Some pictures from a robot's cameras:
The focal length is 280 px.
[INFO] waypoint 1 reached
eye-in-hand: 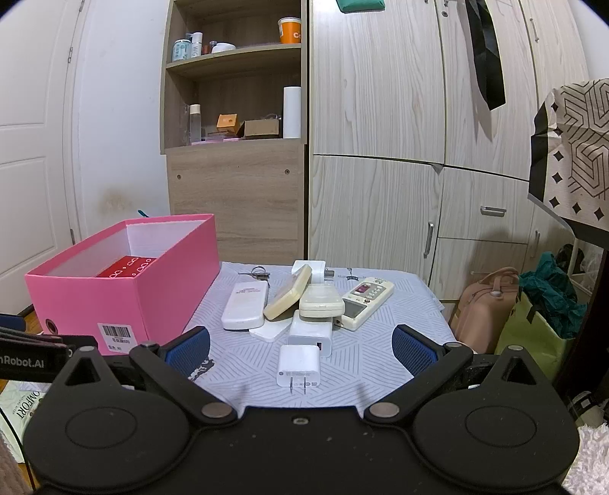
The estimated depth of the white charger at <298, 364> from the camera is 251 mm.
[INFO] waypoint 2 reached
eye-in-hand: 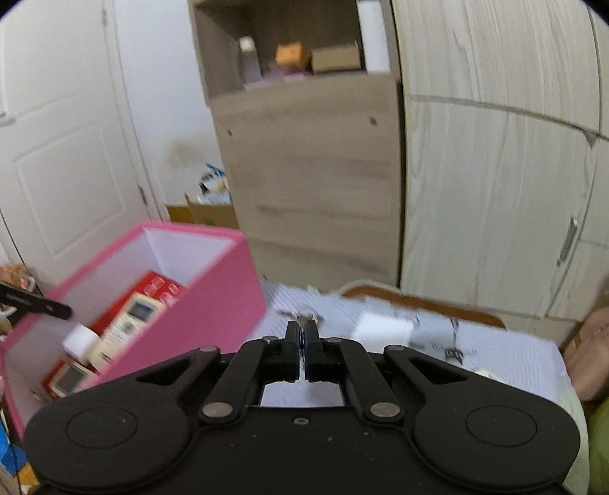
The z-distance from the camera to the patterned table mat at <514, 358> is 214 mm.
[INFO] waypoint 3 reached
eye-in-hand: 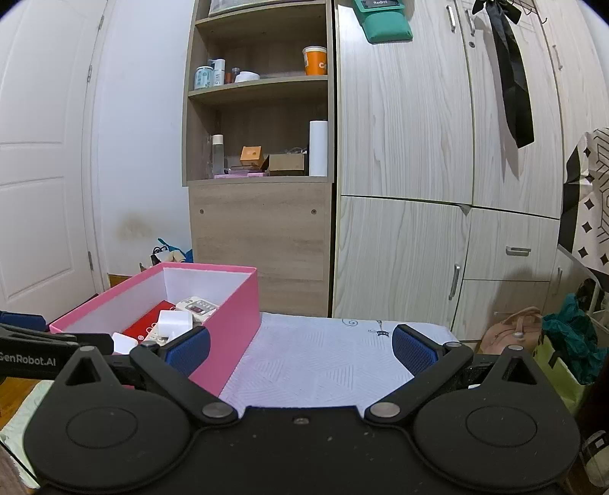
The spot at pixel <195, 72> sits 741 mm from the camera.
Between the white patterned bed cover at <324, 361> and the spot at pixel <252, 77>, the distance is 841 mm.
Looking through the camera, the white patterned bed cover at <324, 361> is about 391 mm away.
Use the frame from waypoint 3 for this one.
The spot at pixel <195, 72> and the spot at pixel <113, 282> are 1261 mm apart.
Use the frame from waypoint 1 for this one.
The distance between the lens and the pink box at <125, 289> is 227 mm.
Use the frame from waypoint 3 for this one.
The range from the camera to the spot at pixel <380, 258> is 751 mm.
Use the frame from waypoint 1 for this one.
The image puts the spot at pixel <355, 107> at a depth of 658 mm.
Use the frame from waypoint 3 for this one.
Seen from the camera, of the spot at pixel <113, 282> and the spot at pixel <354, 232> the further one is the spot at pixel <113, 282>.
